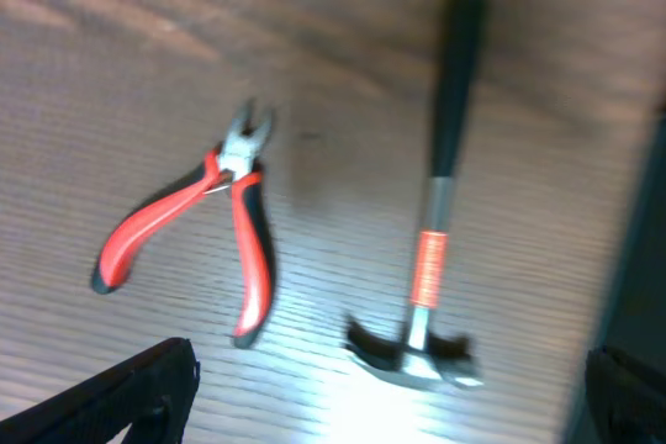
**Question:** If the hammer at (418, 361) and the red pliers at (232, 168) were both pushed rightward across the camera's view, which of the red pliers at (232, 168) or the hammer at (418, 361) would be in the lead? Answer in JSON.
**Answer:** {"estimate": "the hammer"}

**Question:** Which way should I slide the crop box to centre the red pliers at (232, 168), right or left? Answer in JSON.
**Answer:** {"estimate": "left"}

